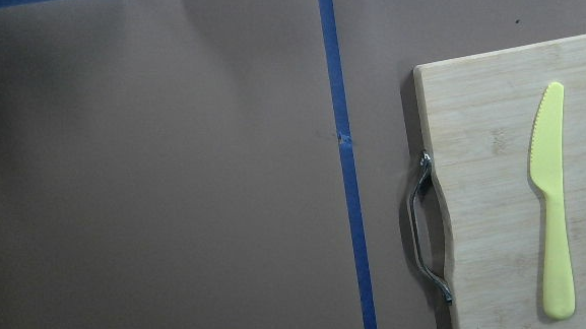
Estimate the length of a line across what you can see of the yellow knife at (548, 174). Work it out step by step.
Real size ~ 16.8 cm
Edge pixels: (544, 92), (556, 319)
Size in the image = sqrt((556 - 544)**2 + (319 - 92)**2) = 227 px
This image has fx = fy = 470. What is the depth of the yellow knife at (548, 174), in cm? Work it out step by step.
Depth = focal length * real size / size in the image = 470 * 16.8 / 227 = 34.8 cm
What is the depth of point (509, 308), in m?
0.35
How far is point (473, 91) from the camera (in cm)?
33.4
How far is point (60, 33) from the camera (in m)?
0.33
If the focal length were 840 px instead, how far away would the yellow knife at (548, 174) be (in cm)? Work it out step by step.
Depth = focal length * real size / size in the image = 840 * 16.8 / 227 = 62.2 cm
